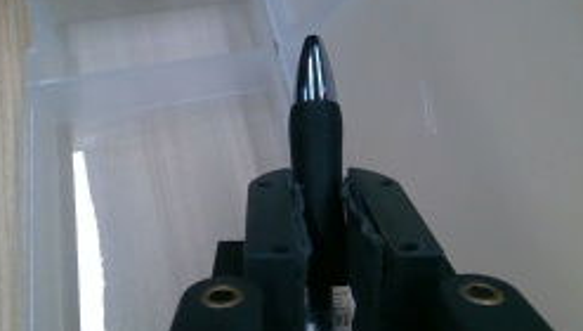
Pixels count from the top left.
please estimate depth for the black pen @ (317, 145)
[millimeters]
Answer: 99 millimeters
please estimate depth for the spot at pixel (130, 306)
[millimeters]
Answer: 131 millimeters
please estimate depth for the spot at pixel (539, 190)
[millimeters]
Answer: 155 millimeters
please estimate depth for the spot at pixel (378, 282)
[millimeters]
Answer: 77 millimeters
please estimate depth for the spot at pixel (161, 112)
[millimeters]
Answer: 159 millimeters
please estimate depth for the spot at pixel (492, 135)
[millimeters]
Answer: 163 millimeters
